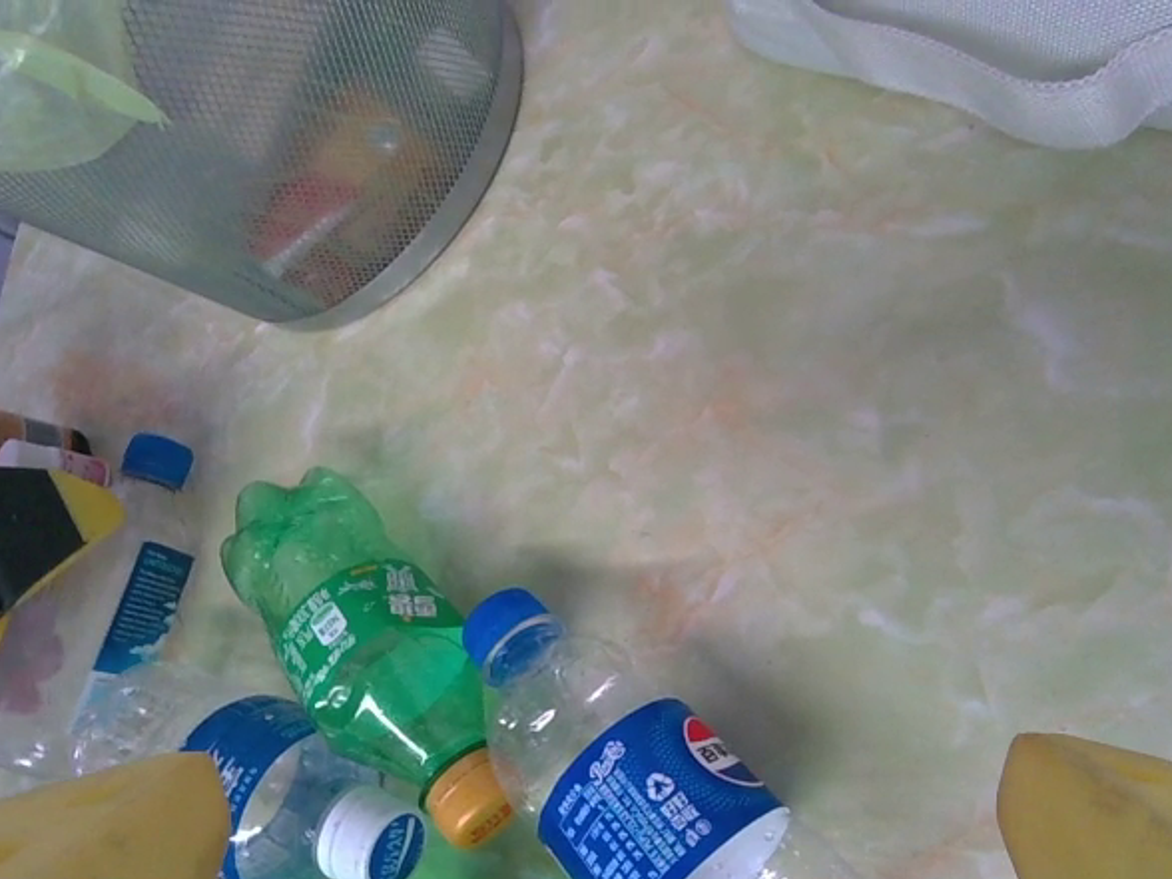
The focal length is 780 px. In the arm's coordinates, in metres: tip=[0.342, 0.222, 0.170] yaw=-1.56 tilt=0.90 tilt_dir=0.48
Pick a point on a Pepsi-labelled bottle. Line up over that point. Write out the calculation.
Pepsi-labelled bottle: pixel (650, 798)
Where the gripper would land: (885, 762)
Gap right in the image ≈ -0.047 m
Gap up in the image ≈ -0.007 m
Image right, in the arm's axes = (cos(yaw), sin(yaw)) = (cos(-1.56), sin(-1.56)) = (0.011, -1.000)
Image up, in the arm's axes = (-sin(yaw), cos(yaw)) = (1.000, 0.011)
Move = gap right * image right + gap up * image up = -0.047 * (0.011, -1.000) + (-0.007) * (1.000, 0.011) = (-0.008, 0.047) m
Goal = tip + move = (0.342, 0.222) + (-0.008, 0.047) = (0.334, 0.269) m
Distance to move = sqrt((-0.008)^2 + 0.047^2) = 0.048 m
Lined up to begin with (within 0.02 m)? 0.048 >= 0.02, so no
